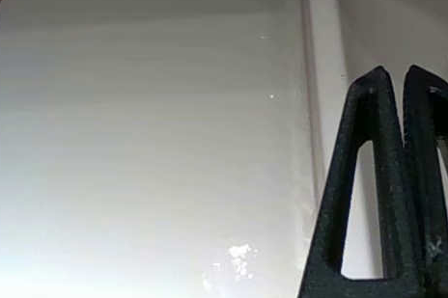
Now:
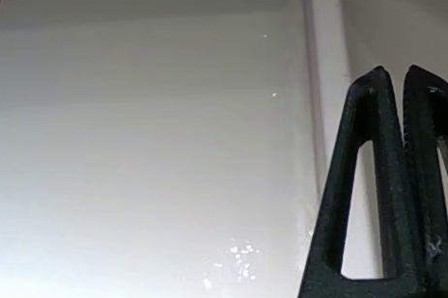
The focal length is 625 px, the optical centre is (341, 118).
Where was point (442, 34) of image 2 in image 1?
[439, 35]
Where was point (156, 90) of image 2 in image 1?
[155, 91]
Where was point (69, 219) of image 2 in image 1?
[68, 219]
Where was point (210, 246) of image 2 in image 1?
[208, 245]
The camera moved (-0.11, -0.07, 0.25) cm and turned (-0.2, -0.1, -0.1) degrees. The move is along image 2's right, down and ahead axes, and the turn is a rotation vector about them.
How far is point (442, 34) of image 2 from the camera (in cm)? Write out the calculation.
In image 1: (439, 35)
Lens distortion: small
With the camera's turn undone = (439, 35) rotated by (0.2, 0.1, 0.1) degrees = (440, 33)
Parallax in x = 440 - 442 = -2 px, too small to triangulate
Depth: about 44.6 cm
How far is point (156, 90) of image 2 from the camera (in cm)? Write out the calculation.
In image 1: (155, 91)
Lens distortion: small
With the camera's turn undone = (155, 91) rotated by (0.2, 0.1, 0.1) degrees = (156, 89)
Parallax in y = 89 - 90 = -1 px, too small to triangulate
Depth: about 37.5 cm
